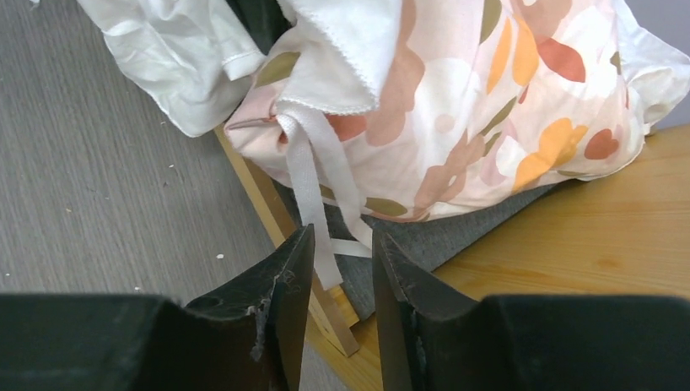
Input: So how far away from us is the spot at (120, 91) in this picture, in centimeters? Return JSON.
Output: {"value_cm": 27.8}
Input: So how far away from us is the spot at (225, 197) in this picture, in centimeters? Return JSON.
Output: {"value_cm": 30.0}
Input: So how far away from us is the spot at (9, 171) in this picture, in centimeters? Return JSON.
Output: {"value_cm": 25.0}
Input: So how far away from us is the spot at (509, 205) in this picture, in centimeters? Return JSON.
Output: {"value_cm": 29.5}
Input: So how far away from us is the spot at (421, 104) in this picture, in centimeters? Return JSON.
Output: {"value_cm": 17.2}
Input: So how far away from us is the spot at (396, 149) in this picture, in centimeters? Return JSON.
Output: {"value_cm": 16.8}
